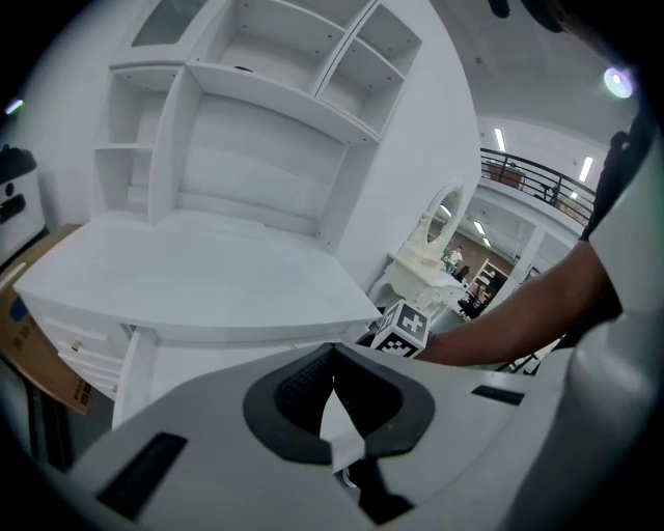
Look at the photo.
How far does the camera sit from point column 421, row 281? Report lengths in m.
=> 1.024 m
How far does the camera sit from point column 444, row 345? Report lengths in m.
=> 0.213 m
How far does the camera sit from point column 339, row 130? Report lengths in m.
=> 0.511 m
How far does the camera sit from point column 241, row 149? Report lengths in m.
=> 0.511 m
How far does the camera sit from point column 390, row 134? Report lengths in m.
=> 0.699 m
How far does the camera sit from point column 376, row 259? Report lengths in m.
=> 1.246 m
Give me the range from the camera to point column 420, row 240. Report lengths in m.
=> 1.299 m
Please compute the straight-line distance between point column 376, row 259 and point column 339, row 130. Report lengths in m.
=> 0.946 m
